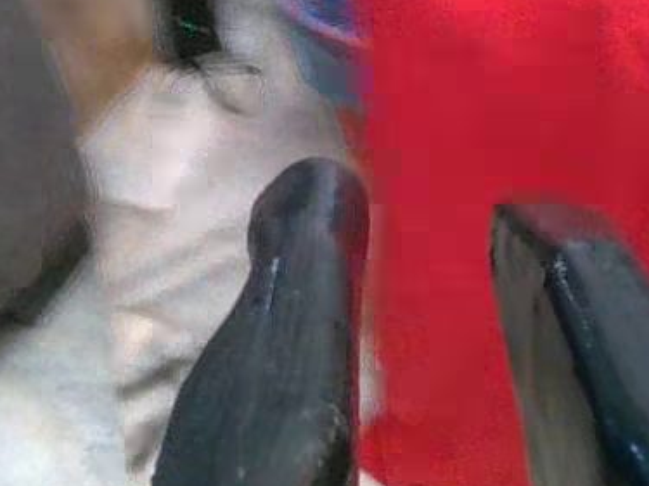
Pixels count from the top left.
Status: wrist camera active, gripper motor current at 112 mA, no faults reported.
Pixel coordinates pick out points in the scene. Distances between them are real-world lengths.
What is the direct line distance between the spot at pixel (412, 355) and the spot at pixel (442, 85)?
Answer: 8.8in
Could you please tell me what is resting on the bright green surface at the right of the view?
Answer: The surface on the right is actually red rather than green, and only a dark gripper finger is seen in front of it.
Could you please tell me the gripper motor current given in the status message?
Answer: The reported gripper motor current is 112 mA.
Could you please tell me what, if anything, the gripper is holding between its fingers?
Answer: The gripper does not appear to be holding anything between its fingers.
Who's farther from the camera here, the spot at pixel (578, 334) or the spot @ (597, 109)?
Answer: the spot @ (597, 109)
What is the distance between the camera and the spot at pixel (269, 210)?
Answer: 3.5in
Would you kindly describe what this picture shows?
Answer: Two dark gripper fingers reach into a blurry view with a bright red surface on the right and pale, wrinkled material on the left.
